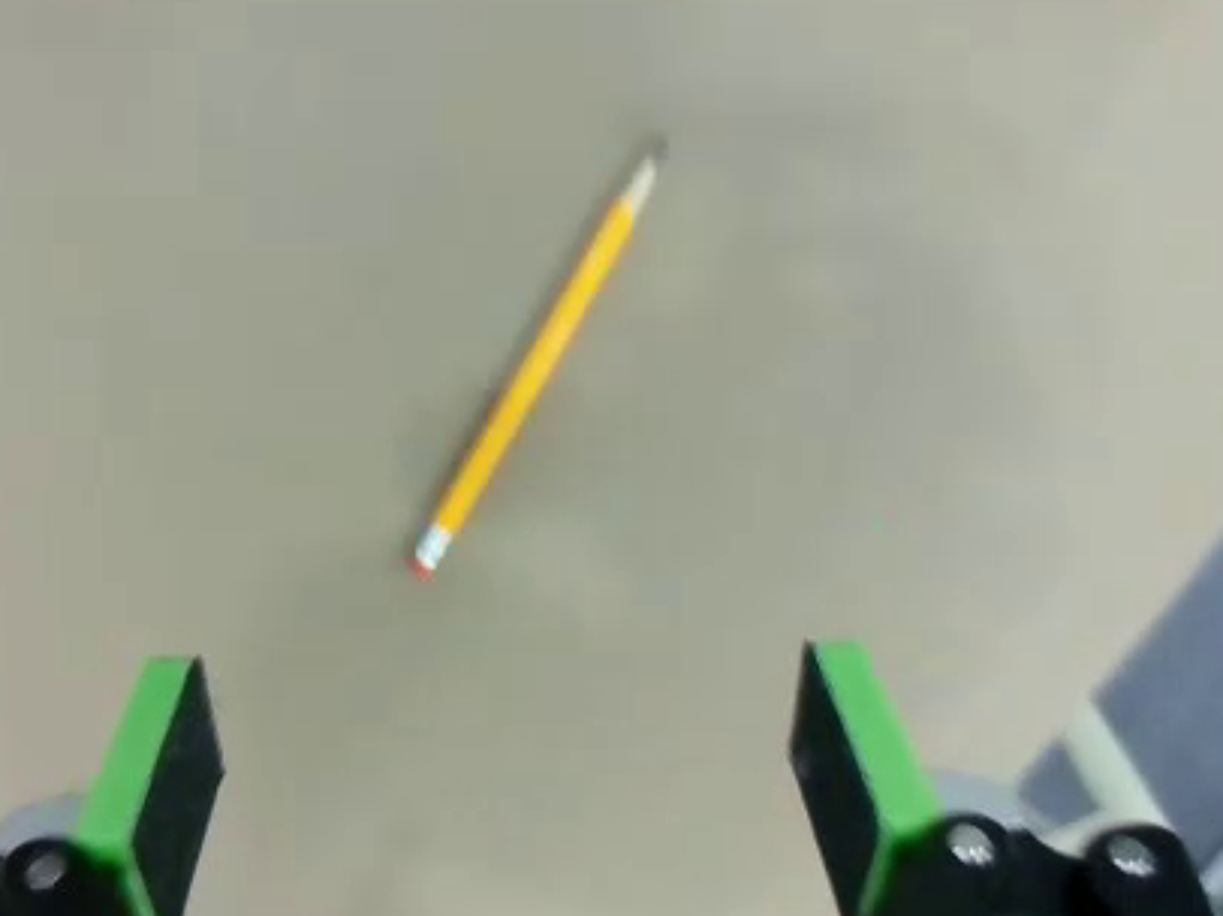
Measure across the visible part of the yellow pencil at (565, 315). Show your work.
True span: about 15.5 cm
Edge pixels: (417, 572), (661, 149)
Span in pixels = sqrt((661 - 417)^2 + (572 - 149)^2) = 488 px
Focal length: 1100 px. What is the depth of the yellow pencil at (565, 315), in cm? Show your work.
Distance = focal length * true span / span in pixels = 1100 * 15.5 / 488 = 34.9 cm
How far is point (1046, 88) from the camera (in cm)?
32.4
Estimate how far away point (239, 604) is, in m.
0.36
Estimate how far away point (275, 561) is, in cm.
35.7
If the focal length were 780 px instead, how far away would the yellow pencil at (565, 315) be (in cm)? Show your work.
Distance = focal length * true span / span in pixels = 780 * 15.5 / 488 = 24.8 cm
